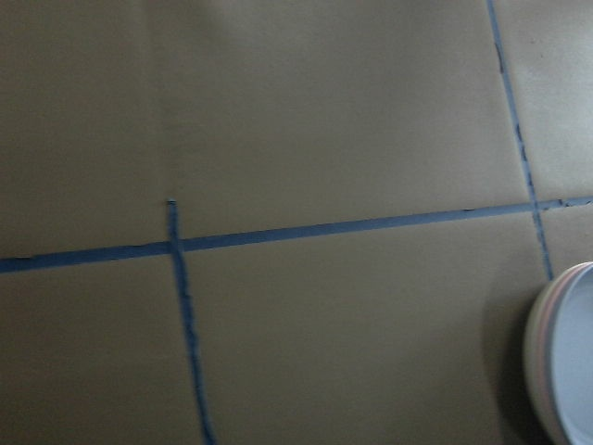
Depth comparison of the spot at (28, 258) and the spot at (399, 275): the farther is the spot at (399, 275).
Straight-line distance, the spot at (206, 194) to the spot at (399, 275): 20 cm.
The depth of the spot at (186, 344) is 33 cm.
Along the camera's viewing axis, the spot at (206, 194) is 35 cm out.
